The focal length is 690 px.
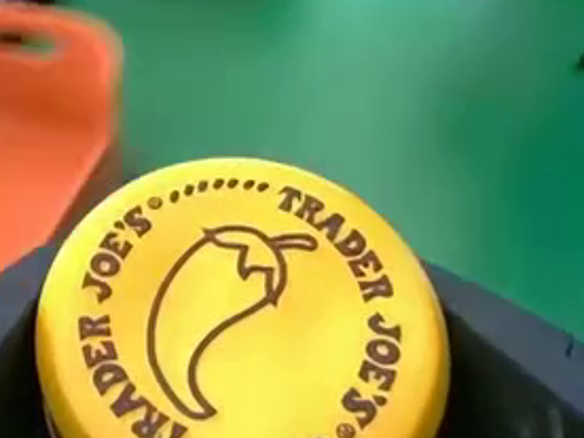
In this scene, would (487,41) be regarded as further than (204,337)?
Yes

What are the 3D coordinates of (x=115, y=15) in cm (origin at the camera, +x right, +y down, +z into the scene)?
(-10.8, -12.5, 40.3)

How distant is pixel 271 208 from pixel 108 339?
0.027 metres

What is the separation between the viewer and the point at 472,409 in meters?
0.083

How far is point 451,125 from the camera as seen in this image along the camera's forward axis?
342 millimetres

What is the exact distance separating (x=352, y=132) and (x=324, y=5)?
95mm

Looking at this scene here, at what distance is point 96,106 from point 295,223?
249 millimetres

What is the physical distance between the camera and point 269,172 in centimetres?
9.4

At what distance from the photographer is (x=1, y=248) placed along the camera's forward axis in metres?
0.312

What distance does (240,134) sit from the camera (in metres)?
0.346

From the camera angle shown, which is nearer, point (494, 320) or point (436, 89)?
point (494, 320)

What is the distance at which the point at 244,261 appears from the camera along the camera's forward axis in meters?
0.084

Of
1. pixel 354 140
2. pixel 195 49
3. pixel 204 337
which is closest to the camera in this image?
pixel 204 337

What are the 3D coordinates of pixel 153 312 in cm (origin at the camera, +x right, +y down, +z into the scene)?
(-1.6, 1.1, 7.8)

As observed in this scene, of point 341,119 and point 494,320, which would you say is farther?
point 341,119

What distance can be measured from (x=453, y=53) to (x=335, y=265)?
305mm

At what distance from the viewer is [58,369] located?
7.3 cm

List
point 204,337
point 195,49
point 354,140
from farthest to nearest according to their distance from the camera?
point 195,49, point 354,140, point 204,337

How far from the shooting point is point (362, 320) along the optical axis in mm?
82

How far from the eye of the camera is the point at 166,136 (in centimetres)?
34.9

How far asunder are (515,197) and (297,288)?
254mm

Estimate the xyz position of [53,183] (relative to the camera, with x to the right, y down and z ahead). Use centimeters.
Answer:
(-12.0, -1.8, 33.1)

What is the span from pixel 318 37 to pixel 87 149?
141mm
